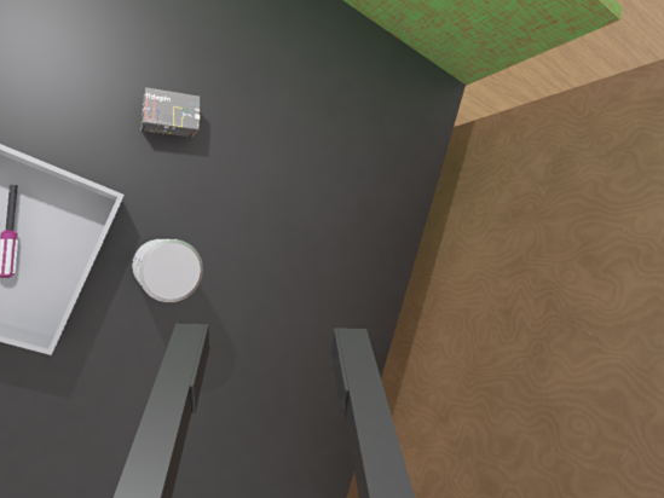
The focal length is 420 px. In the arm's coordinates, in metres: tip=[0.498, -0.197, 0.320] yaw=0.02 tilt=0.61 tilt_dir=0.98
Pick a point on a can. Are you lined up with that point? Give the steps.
Can: at (168, 268)
Where the gripper would land if it went straight down: (166, 275)
Error right in the picture ≈ 0.002 m
Error up in the picture ≈ 0.007 m
Picture right, in the arm's axes = (cos(yaw), sin(yaw)) = (cos(0.02), sin(0.02)) = (1.000, 0.020)
Picture up, in the arm's axes = (-sin(yaw), cos(yaw)) = (-0.020, 1.000)
Move = error right × picture right + error up × picture up = 0.002 × (1.000, 0.020) + 0.007 × (-0.020, 1.000) = (0.002, 0.007) m
Target = tip + move = (0.498, -0.197) + (0.002, 0.007) = (0.500, -0.190) m
Length of the move = √(0.002² + 0.007²) = 0.007 m
Lined up (within 0.02 m)? 0.007 < 0.02, so yes
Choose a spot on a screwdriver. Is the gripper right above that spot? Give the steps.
Screwdriver: at (9, 239)
Where the gripper would land if it went straight down: (166, 275)
Error right in the picture ≈ -0.160 m
Error up in the picture ≈ 0.031 m
Picture right, in the arm's axes = (cos(yaw), sin(yaw)) = (cos(0.02), sin(0.02)) = (1.000, 0.020)
Picture up, in the arm's axes = (-sin(yaw), cos(yaw)) = (-0.020, 1.000)
Move = error right × picture right + error up × picture up = -0.160 × (1.000, 0.020) + 0.031 × (-0.020, 1.000) = (-0.161, 0.028) m
Target = tip + move = (0.498, -0.197) + (-0.161, 0.028) = (0.337, -0.169) m
Length of the move = √((-0.161)² + 0.028²) = 0.163 m
Lined up (within 0.02 m)? 0.163 ≥ 0.02, so no
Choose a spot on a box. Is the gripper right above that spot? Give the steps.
Box: at (169, 113)
Where the gripper would land if it went straight down: (166, 275)
Error right in the picture ≈ 0.005 m
Error up in the picture ≈ 0.196 m
Picture right, in the arm's axes = (cos(yaw), sin(yaw)) = (cos(0.02), sin(0.02)) = (1.000, 0.020)
Picture up, in the arm's axes = (-sin(yaw), cos(yaw)) = (-0.020, 1.000)
Move = error right × picture right + error up × picture up = 0.005 × (1.000, 0.020) + 0.196 × (-0.020, 1.000) = (0.001, 0.196) m
Target = tip + move = (0.498, -0.197) + (0.001, 0.196) = (0.499, -0.001) m
Length of the move = √(0.001² + 0.196²) = 0.196 m
Lined up (within 0.02 m)? 0.196 ≥ 0.02, so no
